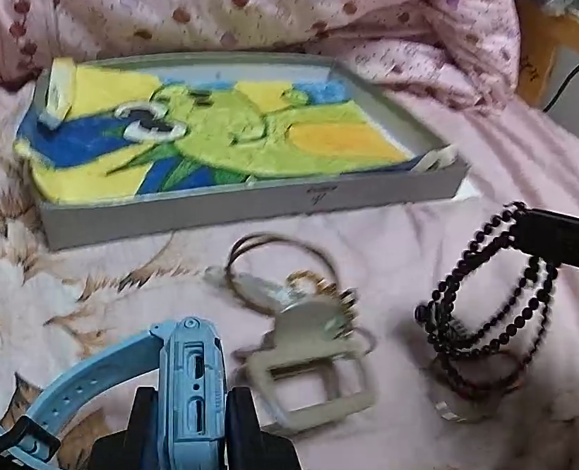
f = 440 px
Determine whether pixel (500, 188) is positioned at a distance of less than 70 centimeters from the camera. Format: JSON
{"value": true}

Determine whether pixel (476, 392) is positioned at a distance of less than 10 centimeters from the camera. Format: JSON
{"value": false}

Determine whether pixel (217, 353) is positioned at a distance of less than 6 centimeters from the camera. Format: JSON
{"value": false}

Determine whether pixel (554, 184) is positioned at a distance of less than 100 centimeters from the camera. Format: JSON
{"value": true}

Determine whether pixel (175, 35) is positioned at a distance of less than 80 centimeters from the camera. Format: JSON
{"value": true}

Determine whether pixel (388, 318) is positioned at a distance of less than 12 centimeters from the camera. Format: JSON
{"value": false}

